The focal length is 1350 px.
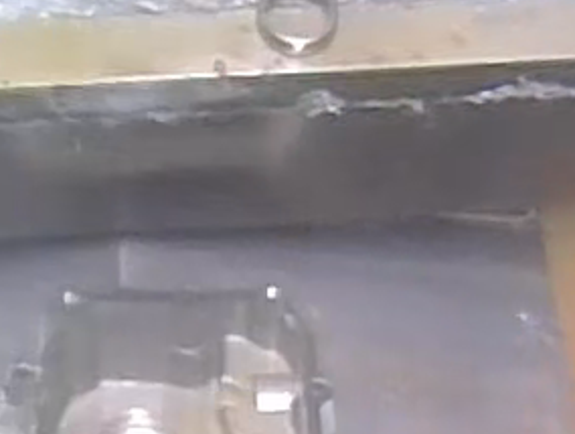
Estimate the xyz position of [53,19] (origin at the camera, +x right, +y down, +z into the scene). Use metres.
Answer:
(-0.137, -0.116, 0.779)

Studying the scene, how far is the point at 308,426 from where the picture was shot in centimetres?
79.4

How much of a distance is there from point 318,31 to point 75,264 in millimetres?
291

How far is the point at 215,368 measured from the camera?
2.922 ft

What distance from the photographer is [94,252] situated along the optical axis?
3.191 feet

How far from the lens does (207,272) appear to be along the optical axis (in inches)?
38.29

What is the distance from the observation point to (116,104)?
31.54 inches

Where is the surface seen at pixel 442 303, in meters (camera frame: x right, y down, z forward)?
(0.114, 0.063, 1.013)

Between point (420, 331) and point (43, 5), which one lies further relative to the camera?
point (420, 331)

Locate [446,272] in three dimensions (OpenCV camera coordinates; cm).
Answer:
(11.8, 4.1, 102.4)

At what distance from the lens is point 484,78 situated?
2.610 ft

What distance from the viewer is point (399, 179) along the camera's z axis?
100.0cm

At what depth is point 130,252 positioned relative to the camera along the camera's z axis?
980 mm

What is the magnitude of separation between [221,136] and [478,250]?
267 millimetres

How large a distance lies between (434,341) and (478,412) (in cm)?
6.1

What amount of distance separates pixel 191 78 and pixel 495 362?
0.367 m

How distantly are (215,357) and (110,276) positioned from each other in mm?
117

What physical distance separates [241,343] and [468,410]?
0.723 ft

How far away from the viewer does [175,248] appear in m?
0.992
